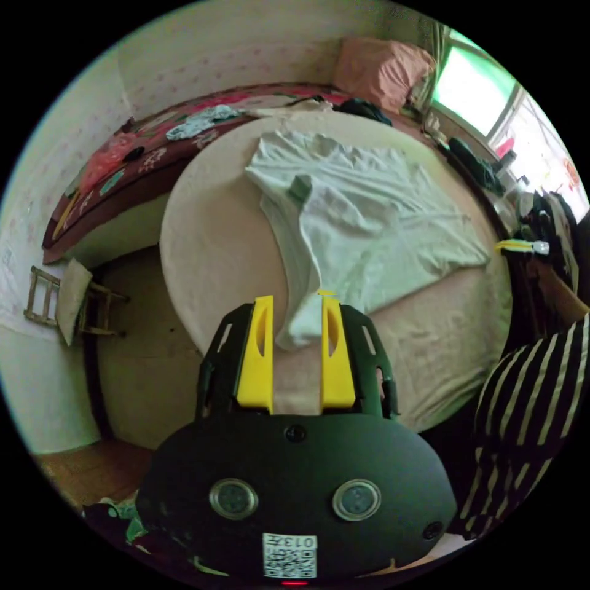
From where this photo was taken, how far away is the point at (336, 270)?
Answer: 21.6 centimetres
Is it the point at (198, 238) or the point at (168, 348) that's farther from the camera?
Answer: the point at (168, 348)
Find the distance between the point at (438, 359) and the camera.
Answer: 19.7 centimetres
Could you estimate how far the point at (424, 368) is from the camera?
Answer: 19.2 centimetres
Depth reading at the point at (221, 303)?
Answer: 19.9 centimetres
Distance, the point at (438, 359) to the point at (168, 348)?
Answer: 113.1 centimetres
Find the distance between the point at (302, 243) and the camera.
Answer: 21.7 centimetres
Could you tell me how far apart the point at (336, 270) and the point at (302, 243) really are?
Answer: 5.7 centimetres
